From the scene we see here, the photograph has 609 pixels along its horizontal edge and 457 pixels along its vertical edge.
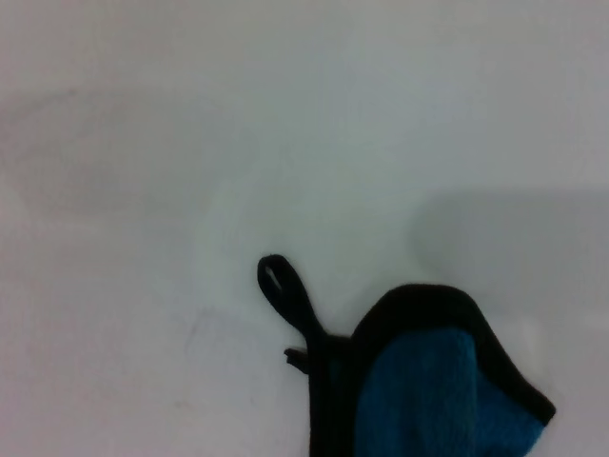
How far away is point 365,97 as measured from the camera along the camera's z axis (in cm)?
26.5

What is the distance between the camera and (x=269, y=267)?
0.780ft

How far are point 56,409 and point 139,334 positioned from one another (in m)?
0.040

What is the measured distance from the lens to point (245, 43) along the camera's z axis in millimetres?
275

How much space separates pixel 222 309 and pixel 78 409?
6.4cm

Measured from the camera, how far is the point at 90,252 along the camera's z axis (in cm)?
23.9

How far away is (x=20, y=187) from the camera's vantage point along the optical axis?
9.77 inches

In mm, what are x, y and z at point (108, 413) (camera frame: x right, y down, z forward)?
(-76, 69, 219)

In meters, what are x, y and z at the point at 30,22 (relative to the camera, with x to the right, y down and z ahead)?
(-0.133, -0.099, 0.277)

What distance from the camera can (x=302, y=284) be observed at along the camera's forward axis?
235mm

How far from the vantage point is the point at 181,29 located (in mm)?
278

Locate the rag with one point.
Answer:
[428,400]

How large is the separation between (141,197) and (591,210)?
19.2cm

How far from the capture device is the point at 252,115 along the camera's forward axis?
0.858 feet
